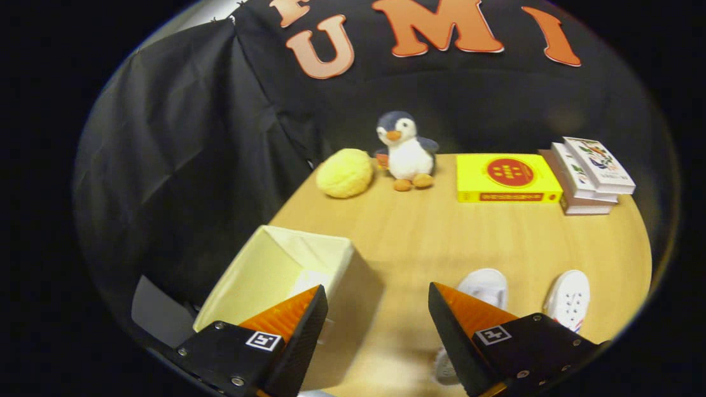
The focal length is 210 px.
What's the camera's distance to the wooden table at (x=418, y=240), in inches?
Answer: Close to 15.9 in.
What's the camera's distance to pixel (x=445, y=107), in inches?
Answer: Close to 23.5 in.
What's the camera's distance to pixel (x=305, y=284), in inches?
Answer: Close to 14.7 in.
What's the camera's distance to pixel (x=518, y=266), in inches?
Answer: Close to 10.5 in.
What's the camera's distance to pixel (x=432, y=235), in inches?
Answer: Close to 15.8 in.
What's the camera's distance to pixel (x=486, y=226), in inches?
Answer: Close to 14.3 in.
